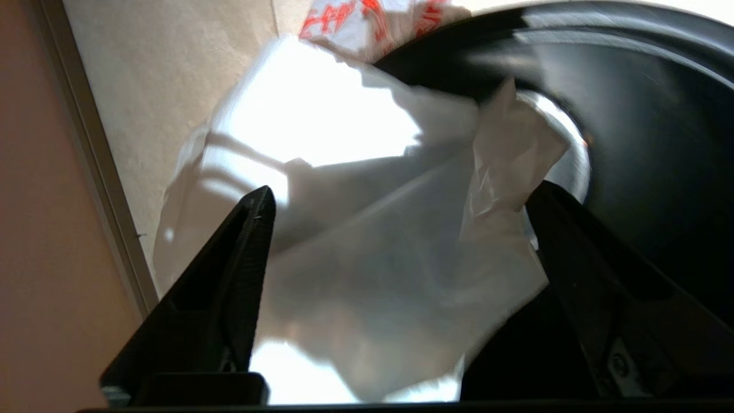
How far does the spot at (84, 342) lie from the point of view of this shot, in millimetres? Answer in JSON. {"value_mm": 515}
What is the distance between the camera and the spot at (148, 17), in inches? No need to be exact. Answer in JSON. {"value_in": 19}
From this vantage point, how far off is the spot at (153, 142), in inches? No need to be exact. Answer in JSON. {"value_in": 21}
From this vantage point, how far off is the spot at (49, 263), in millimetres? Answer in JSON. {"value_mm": 482}
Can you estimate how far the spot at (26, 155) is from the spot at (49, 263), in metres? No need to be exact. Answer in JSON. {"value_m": 0.14}
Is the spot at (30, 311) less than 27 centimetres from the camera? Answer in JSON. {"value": false}
